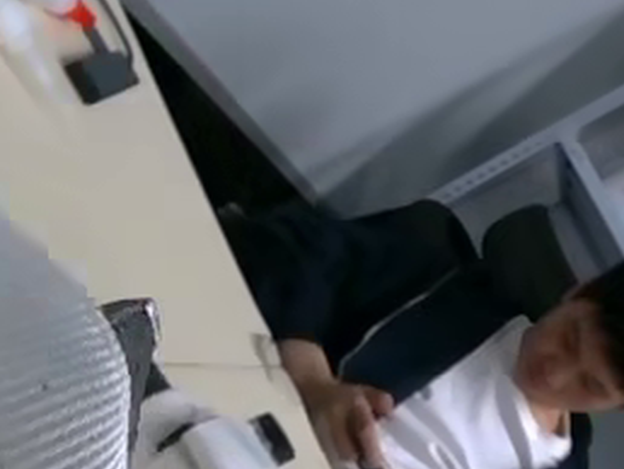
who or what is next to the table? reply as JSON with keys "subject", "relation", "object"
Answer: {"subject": "person in white shirt and dark jacket", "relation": "next to", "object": "table"}
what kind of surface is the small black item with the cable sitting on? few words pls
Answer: a pale cream tabletop
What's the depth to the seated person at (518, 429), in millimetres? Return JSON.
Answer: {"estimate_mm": 1232}
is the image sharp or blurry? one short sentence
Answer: It's fairly blurry and soft, with little fine detail.
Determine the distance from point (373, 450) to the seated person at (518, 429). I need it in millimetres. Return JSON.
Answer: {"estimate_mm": 317}
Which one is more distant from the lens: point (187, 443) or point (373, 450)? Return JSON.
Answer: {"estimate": "point (373, 450)"}
